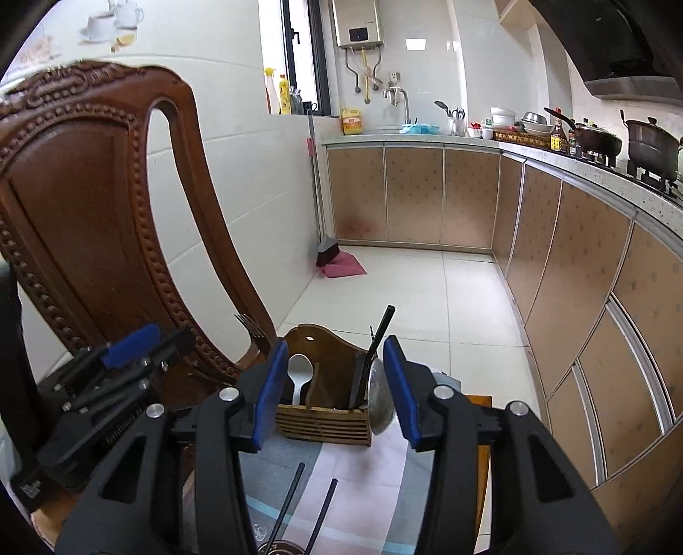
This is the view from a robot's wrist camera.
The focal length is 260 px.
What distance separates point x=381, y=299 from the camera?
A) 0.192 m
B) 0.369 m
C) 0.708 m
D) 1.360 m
D
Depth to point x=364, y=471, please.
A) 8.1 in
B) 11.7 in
B
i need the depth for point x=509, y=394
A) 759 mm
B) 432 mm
A
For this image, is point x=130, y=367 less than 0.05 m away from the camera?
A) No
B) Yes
A
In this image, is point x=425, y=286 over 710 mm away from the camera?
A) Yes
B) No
A
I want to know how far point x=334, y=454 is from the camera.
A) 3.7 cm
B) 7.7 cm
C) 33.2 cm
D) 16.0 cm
C
